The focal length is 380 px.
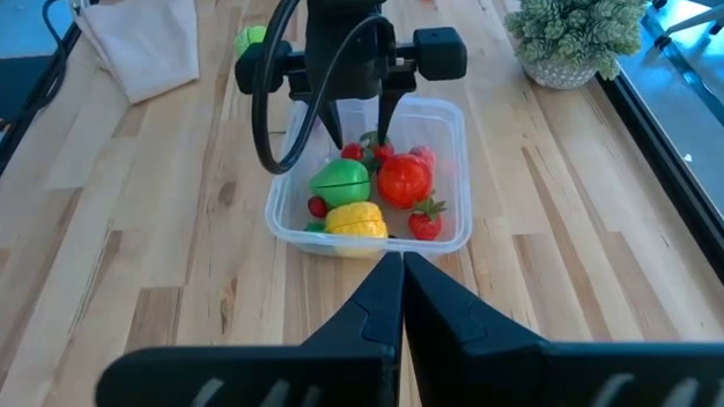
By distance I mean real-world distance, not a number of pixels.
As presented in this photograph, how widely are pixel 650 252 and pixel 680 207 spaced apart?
72 mm

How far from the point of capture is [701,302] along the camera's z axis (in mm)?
331

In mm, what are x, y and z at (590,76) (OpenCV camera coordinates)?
(285, -158, 460)

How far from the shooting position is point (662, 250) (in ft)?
1.179

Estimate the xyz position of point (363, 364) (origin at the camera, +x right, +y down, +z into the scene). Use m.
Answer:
(0.000, 0.015, 0.035)

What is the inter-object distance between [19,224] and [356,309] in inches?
18.26

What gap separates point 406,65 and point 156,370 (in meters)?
0.313

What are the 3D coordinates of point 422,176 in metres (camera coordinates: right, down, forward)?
(0.059, -0.026, 0.365)

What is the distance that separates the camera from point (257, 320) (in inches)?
12.84

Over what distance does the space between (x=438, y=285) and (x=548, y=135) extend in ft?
1.401

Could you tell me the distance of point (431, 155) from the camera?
400 millimetres

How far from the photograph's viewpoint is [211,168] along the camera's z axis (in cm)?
41.8

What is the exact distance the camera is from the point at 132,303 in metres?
0.335

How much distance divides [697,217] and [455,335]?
1.459 ft

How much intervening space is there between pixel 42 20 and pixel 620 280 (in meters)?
0.845

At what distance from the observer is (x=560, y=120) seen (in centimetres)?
45.6

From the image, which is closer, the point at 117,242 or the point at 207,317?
the point at 207,317

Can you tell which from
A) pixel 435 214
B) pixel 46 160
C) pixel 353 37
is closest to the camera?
pixel 353 37

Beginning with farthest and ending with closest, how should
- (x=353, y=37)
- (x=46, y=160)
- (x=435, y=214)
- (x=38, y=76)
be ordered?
1. (x=38, y=76)
2. (x=46, y=160)
3. (x=435, y=214)
4. (x=353, y=37)

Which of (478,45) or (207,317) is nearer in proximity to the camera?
(207,317)

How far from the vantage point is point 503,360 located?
0.044 meters

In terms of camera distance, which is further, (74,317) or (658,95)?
(658,95)

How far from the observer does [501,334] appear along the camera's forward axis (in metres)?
0.061
